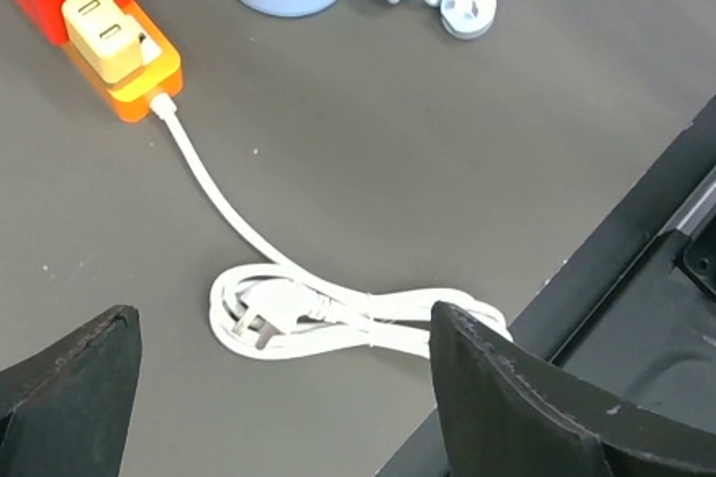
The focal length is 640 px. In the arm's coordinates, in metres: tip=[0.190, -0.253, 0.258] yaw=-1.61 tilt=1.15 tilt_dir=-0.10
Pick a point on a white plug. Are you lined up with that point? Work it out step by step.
White plug: at (469, 2)
Spot straight below the gripper: (237, 380)
Error right in the picture ~ 0.150 m
Error up in the picture ~ 0.248 m
Picture right, in the arm's axes = (cos(yaw), sin(yaw)) = (cos(-1.61), sin(-1.61)) = (-0.039, -0.999)
Picture up, in the arm's axes = (-sin(yaw), cos(yaw)) = (0.999, -0.039)
Move = error right * picture right + error up * picture up = 0.150 * (-0.039, -0.999) + 0.248 * (0.999, -0.039) = (0.242, -0.160) m
New position = tip + move = (0.190, -0.253) + (0.242, -0.160) = (0.432, -0.413) m
Distance to move = sqrt(0.242**2 + (-0.160)**2) = 0.290 m
Lined up (within 0.02 m)? 0.290 >= 0.02, so no
